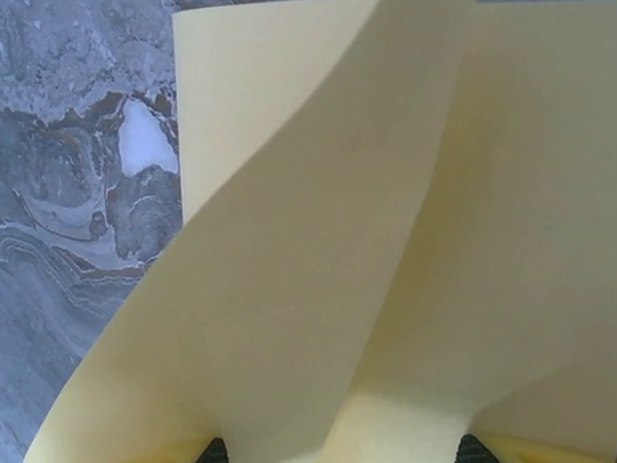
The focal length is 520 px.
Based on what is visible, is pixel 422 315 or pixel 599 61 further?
pixel 422 315

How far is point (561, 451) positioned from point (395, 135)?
0.183 feet

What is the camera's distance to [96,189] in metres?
0.142

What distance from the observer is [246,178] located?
9.9cm

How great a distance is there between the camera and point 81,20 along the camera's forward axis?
13.0cm

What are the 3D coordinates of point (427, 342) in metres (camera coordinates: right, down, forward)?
(0.021, 0.020, 0.090)

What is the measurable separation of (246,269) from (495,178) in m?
0.048

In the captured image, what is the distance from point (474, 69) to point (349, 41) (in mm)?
22

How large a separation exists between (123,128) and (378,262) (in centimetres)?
7.5

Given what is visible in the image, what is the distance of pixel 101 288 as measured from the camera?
15.2 centimetres

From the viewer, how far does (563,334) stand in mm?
75

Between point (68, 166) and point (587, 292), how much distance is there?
0.437 feet

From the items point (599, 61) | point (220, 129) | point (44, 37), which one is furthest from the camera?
point (44, 37)

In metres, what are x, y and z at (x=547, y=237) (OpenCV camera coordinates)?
(0.035, 0.001, 0.074)

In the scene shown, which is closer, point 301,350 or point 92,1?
point 301,350

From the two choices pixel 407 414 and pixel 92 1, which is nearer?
pixel 407 414

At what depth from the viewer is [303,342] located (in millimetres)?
99

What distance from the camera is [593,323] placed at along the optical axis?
0.236 feet

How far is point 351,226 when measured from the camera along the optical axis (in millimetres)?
90

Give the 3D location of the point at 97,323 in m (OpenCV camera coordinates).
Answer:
(-0.063, 0.028, 0.159)

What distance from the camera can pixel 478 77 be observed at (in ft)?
0.247

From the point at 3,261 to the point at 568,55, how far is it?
191 millimetres

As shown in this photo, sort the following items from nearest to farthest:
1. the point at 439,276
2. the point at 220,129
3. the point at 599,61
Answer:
the point at 599,61 < the point at 439,276 < the point at 220,129
